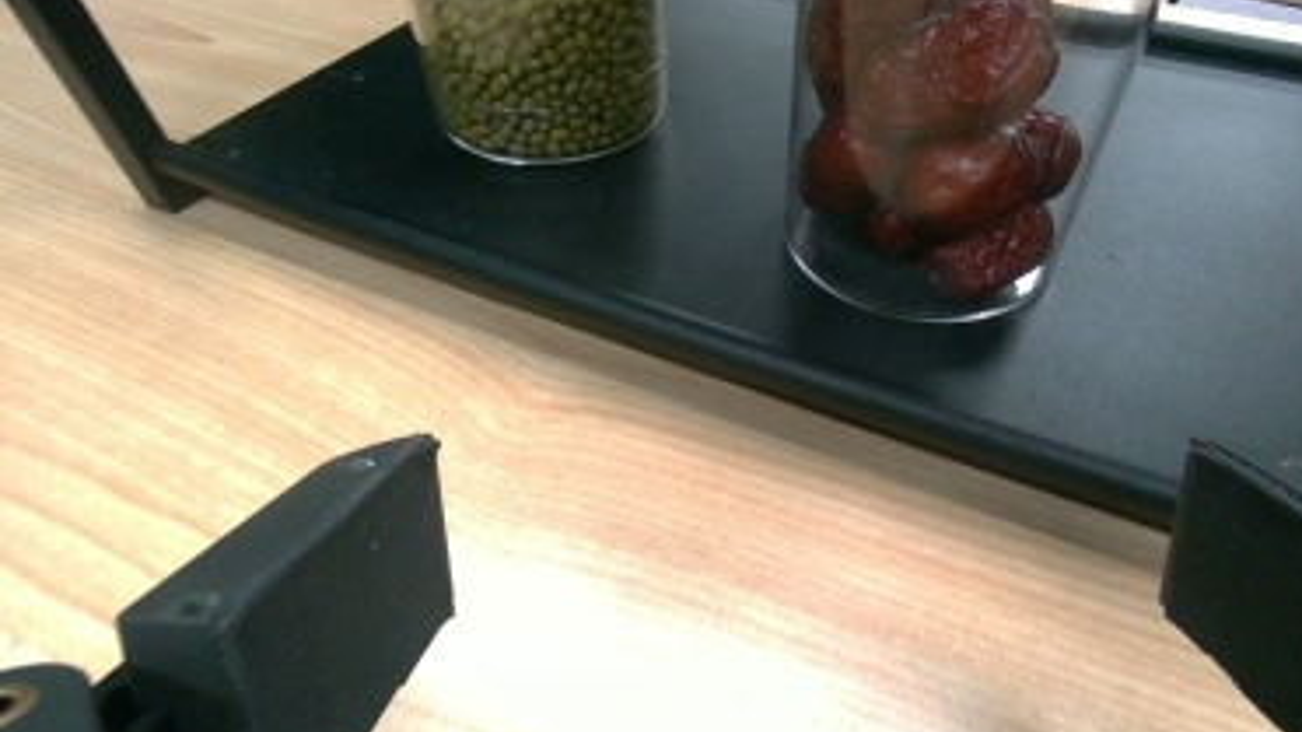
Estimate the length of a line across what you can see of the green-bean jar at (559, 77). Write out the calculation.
Physical span ≈ 6.0 cm
Edges: (428, 77), (663, 77)
Apparent span = 663 − 428 = 235 px
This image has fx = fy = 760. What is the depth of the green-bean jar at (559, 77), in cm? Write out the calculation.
Distance = focal length × physical span / apparent span = 760 × 6.0 / 235 = 19.4 cm
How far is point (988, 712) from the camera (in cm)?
11.6
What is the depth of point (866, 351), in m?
0.16
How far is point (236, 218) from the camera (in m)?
0.20
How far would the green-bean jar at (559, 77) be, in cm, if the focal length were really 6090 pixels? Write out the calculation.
Distance = focal length × physical span / apparent span = 6090 × 6.0 / 235 = 155.5 cm
